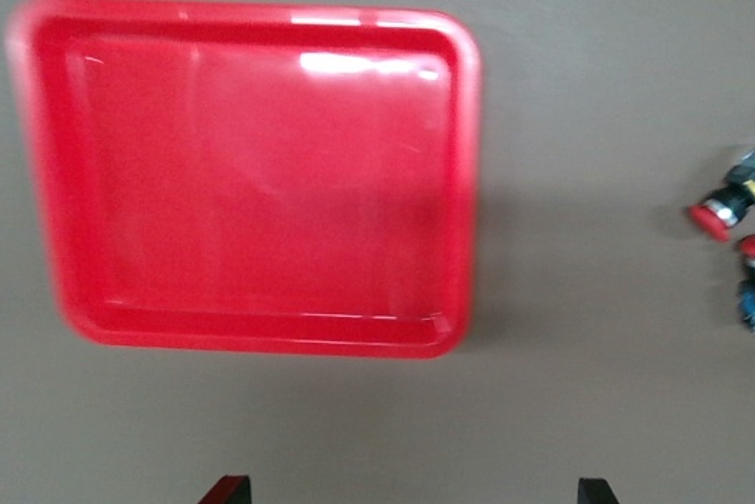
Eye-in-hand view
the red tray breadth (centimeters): 33
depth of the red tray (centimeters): 42
